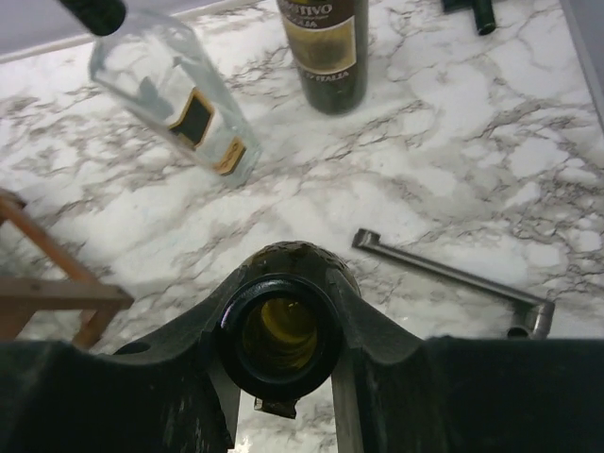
Estimate the distance from the camera to point (549, 33). Answer in cm. Leave out the unit. -> 41
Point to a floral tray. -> No floral tray visible
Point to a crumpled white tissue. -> No crumpled white tissue in this image
When you look at this photo, can you tell me which of the two, the wine bottle near (293, 256) or point (416, 99), is positioned farther away from the camera that took it? -> point (416, 99)
